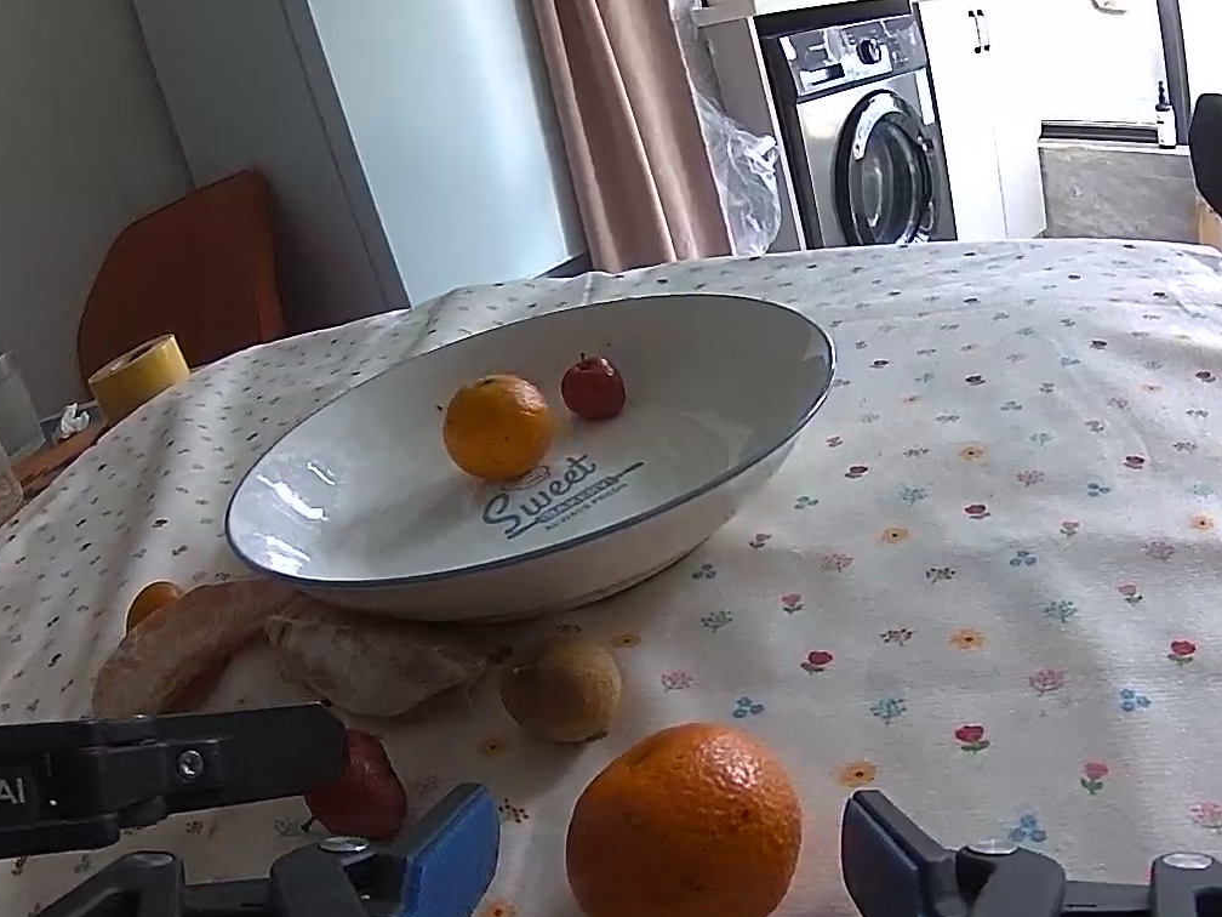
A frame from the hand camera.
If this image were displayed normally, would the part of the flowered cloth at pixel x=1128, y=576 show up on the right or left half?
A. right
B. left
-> A.
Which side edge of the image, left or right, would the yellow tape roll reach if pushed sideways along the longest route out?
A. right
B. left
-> A.
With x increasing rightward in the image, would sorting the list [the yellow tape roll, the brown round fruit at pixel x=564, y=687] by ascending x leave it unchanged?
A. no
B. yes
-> B.
